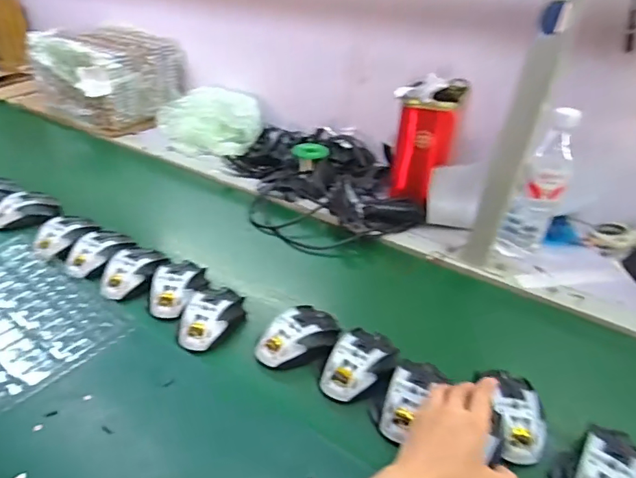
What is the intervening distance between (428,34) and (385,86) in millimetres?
124

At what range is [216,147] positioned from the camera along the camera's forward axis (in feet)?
3.46

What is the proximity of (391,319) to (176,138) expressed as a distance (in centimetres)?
68.6

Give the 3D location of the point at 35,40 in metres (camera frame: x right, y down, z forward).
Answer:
(-0.694, -0.475, 1.153)

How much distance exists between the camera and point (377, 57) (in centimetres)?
103.5

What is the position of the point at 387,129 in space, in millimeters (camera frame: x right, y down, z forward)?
(140, -222, 1059)

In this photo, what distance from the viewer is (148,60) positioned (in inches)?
46.70

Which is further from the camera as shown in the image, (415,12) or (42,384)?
(415,12)

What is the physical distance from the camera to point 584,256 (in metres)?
0.83

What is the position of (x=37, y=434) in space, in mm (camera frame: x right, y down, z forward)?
(-295, 204, 440)

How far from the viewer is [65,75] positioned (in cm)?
111.3

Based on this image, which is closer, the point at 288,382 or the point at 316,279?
the point at 288,382

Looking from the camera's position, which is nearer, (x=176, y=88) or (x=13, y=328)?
(x=13, y=328)

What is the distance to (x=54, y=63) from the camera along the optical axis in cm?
111.6

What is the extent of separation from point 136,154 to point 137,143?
3.0cm

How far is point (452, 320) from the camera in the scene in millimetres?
713

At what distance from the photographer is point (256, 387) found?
52.8 centimetres

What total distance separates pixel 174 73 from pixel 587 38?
93.4 cm

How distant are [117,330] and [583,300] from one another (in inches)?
26.25

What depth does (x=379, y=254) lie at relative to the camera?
78.0 cm

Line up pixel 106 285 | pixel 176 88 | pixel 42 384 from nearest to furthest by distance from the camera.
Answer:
pixel 42 384, pixel 106 285, pixel 176 88

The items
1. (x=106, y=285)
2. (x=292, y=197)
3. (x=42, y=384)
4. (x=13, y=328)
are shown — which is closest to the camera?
(x=42, y=384)

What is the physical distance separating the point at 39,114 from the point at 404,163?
102.6 cm
